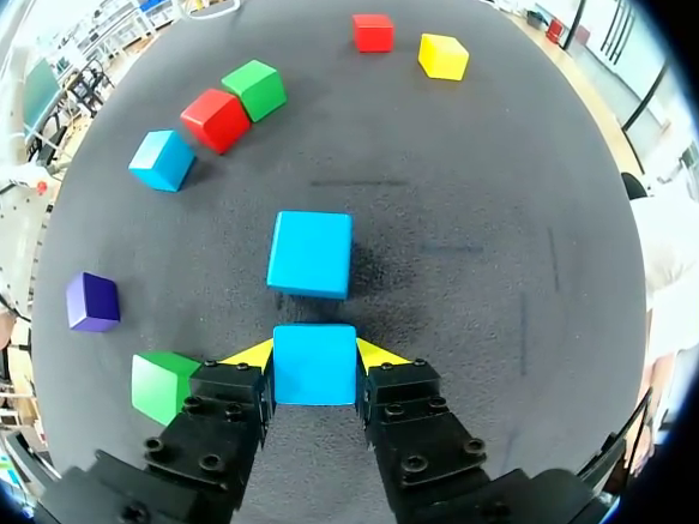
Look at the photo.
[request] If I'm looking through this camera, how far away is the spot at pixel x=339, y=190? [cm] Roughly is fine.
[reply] 13 centimeters.
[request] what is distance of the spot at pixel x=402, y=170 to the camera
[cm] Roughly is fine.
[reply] 13 centimeters.
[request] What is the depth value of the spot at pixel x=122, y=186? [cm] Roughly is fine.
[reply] 14 centimeters.
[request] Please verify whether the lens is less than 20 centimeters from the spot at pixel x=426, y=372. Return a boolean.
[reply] True
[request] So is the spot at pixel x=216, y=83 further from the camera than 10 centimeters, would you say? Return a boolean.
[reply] True
